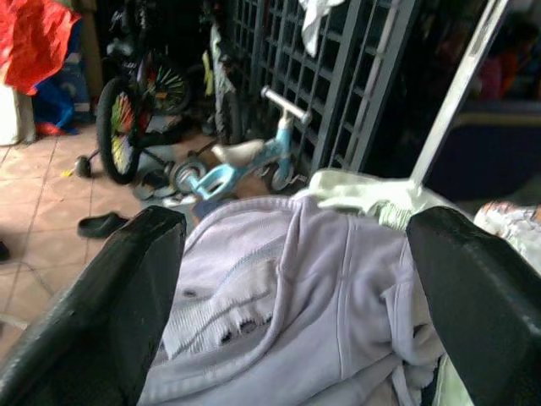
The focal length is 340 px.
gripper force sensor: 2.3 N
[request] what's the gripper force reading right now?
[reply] 2.3 N
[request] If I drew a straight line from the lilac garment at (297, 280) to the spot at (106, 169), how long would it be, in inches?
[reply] Approximately 46.6in.
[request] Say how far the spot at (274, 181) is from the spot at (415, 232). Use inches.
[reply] It comes to 52.9in.
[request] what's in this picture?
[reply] a greyish-lilac piece of clothing lies between two dark gripper fingers, with small bikes and a metal gate behind it on a tiled floor.
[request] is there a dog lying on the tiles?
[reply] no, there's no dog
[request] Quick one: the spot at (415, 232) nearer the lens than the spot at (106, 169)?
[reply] yes
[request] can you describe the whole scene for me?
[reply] a pale grey-lilac garment is bunched up in front, between the gripper's dark fingers, with other light fabric next to it. behind it, a small light blue ride-on bike and some other bikes stand near a dark metal lattice gate. the floor is tiled, with some footwear on it and a bright red bag at the upper left.
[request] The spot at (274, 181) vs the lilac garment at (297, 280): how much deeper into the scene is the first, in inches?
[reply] by 47.4in
